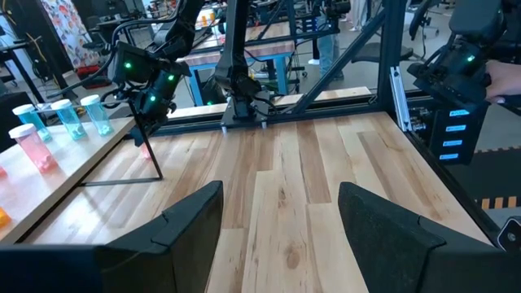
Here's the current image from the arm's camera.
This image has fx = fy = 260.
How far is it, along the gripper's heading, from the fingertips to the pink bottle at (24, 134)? 8.8 in
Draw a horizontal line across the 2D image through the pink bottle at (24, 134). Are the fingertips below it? Yes
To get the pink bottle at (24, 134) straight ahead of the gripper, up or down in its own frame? Down
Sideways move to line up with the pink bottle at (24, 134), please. Left 12.5 in
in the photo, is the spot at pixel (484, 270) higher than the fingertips No
